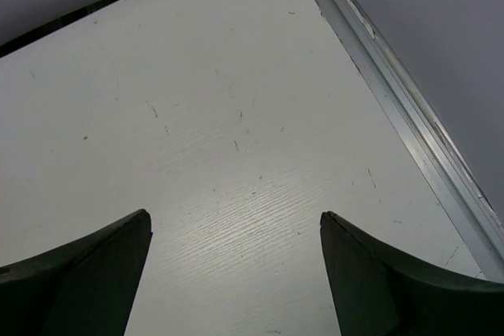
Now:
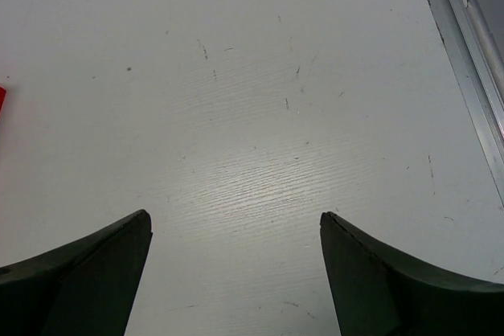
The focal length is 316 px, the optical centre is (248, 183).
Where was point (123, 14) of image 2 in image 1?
[73, 89]
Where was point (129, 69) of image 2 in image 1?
[85, 138]
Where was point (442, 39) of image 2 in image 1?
[358, 69]
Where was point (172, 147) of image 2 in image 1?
[137, 204]
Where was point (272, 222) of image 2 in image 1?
[242, 256]
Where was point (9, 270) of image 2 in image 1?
on the gripper
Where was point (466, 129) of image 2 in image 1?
[394, 141]
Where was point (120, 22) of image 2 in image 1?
[72, 96]
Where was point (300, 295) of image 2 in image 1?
[280, 321]
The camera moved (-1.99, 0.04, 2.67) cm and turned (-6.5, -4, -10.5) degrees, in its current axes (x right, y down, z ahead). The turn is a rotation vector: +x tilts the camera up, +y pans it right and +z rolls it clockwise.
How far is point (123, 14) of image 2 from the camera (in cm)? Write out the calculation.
In image 1: (73, 89)
Lens distortion: small
Corrected for the turn = (73, 89) rotated by (6.5, 4, 10.5) degrees = (117, 23)
Disparity in y = 23 − 14 = 9 px, too small to triangulate
Depth ≈ 45.3 cm
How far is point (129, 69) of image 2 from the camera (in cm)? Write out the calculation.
In image 1: (85, 138)
Lens distortion: small
Corrected for the turn = (85, 138) rotated by (6.5, 4, 10.5) degrees = (122, 76)
Disparity in x = 122 − 129 = -7 px, too small to triangulate
Depth ≈ 43.4 cm
